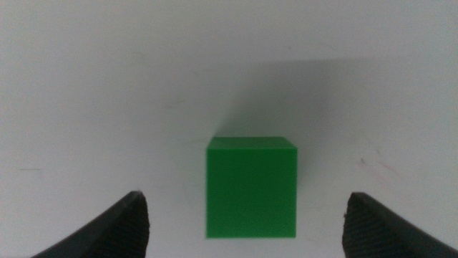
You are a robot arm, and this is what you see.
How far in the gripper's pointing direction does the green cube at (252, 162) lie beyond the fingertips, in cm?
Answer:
Around 5.6 cm
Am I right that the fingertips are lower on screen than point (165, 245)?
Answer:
No
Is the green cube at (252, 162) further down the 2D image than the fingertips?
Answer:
No
